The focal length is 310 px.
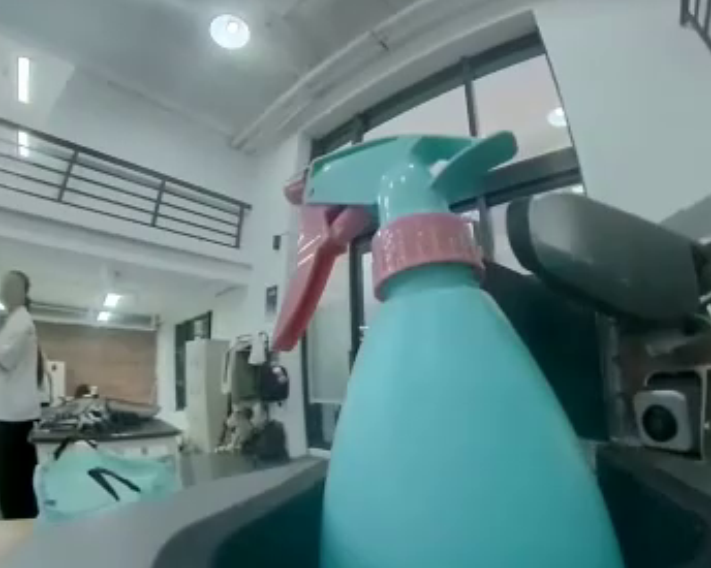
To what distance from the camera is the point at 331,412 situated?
9.094 feet

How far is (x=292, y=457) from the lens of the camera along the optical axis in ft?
9.44

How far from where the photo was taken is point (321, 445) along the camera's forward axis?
277.4 centimetres

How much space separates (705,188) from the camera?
555 millimetres

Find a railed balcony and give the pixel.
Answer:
(29, 164)
